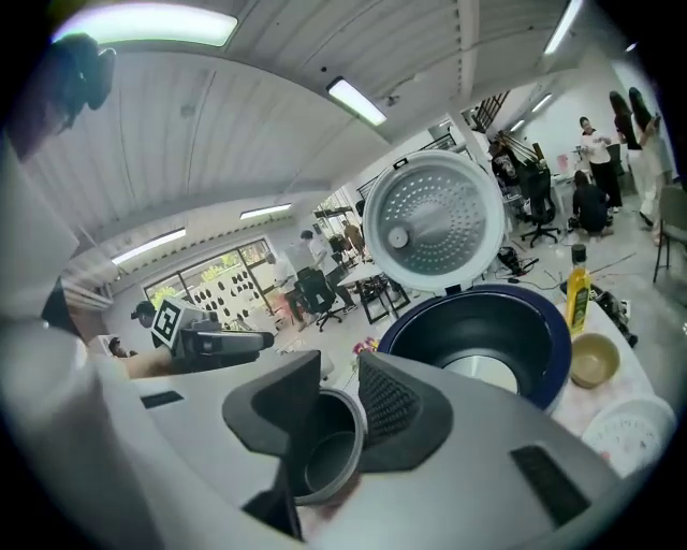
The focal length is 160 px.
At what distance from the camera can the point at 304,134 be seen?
1870 millimetres

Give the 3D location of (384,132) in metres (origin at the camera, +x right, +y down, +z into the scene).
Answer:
(0.822, -2.741, 2.528)

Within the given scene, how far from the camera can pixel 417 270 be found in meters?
0.328

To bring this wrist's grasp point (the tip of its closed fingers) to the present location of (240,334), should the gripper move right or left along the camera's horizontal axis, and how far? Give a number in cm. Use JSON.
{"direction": "left", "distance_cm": 13.6}

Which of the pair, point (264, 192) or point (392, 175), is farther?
point (264, 192)

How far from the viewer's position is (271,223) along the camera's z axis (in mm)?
4394

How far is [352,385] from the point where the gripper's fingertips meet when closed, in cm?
45.8

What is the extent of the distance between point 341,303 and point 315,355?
9.721ft

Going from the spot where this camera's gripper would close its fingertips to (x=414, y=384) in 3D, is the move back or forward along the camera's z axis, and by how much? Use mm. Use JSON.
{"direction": "back", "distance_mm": 45}

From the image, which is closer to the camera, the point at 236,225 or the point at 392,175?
the point at 392,175

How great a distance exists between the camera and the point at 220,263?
11.789 feet

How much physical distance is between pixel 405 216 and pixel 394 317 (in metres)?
2.000

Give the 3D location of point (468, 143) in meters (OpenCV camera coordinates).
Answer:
(2.328, -2.396, 2.050)

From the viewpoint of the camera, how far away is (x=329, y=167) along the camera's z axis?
10.225 ft

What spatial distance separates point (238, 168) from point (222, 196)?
0.569 m

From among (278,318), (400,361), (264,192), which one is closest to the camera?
(400,361)

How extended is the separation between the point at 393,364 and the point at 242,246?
4.909m

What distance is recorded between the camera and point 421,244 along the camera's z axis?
1.004ft

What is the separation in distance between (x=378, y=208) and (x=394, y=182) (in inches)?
2.45

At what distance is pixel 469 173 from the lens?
212 mm

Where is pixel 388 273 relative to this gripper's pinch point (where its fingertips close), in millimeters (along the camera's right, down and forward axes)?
(106, -52, 242)

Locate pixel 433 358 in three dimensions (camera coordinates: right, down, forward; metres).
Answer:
(0.182, 0.173, 0.279)

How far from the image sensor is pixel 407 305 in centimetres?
215.5

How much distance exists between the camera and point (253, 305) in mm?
3909

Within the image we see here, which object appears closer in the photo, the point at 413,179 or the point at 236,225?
the point at 413,179

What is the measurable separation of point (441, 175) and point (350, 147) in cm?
333.4

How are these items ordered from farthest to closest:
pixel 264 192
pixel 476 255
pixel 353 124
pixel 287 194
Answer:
1. pixel 287 194
2. pixel 264 192
3. pixel 353 124
4. pixel 476 255
